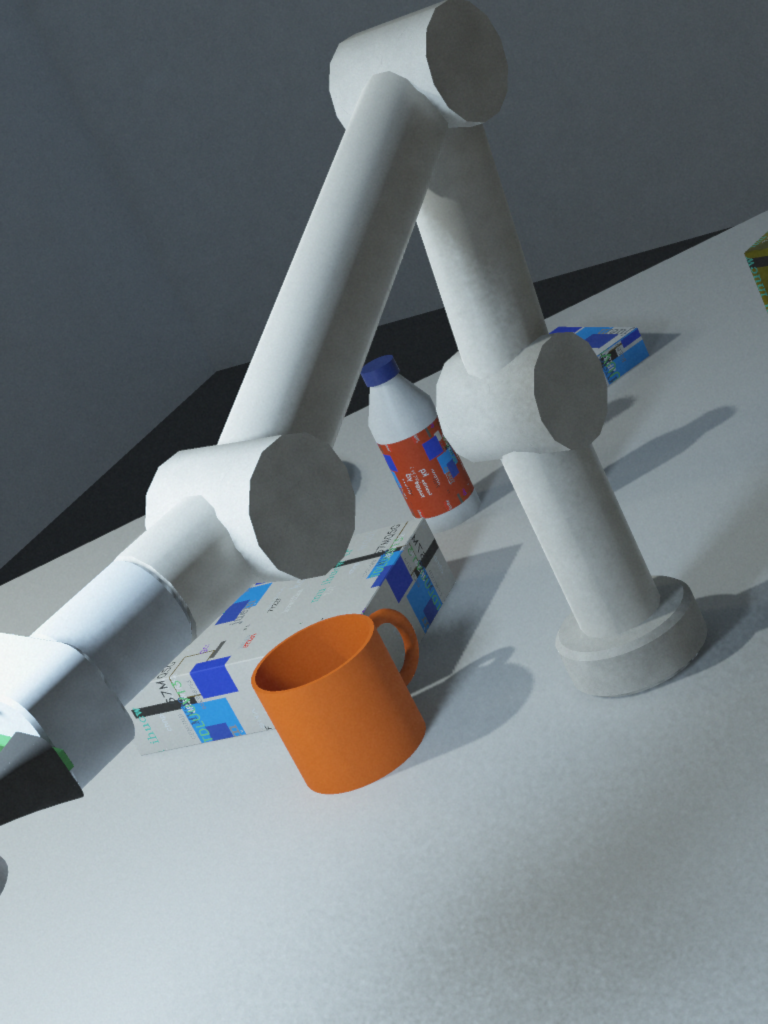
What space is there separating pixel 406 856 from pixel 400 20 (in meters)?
0.49

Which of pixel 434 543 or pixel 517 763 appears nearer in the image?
pixel 517 763

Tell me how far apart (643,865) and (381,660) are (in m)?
0.27

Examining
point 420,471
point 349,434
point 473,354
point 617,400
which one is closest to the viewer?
point 473,354

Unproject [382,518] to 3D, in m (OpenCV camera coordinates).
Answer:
(-0.001, 0.006, 1.570)

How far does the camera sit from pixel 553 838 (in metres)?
1.01

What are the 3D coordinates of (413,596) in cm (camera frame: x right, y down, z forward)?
(2.2, 6.2, 131.9)

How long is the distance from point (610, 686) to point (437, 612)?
0.842ft

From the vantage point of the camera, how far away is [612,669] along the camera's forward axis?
110.4 centimetres

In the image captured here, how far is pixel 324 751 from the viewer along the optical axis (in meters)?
1.15

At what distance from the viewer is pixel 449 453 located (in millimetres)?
1469

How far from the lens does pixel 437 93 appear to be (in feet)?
3.25

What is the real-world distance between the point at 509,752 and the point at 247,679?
0.24m

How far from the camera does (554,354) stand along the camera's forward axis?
1.05 metres

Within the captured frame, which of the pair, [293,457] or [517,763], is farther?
[517,763]

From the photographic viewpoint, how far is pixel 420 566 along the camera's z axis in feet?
4.39

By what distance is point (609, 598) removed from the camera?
1104mm
